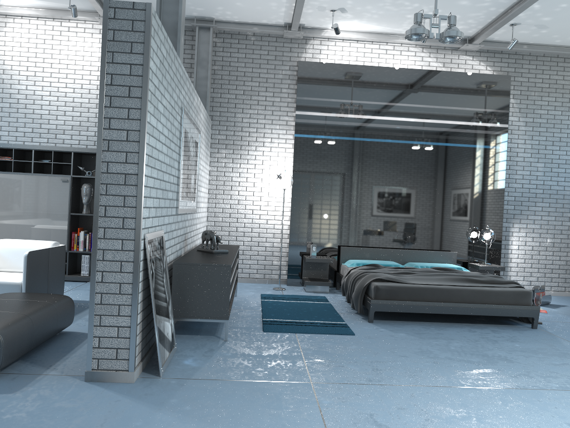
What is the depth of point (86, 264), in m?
7.121
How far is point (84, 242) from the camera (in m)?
7.156
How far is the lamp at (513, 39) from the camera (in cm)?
710.7
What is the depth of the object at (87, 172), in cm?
721.4
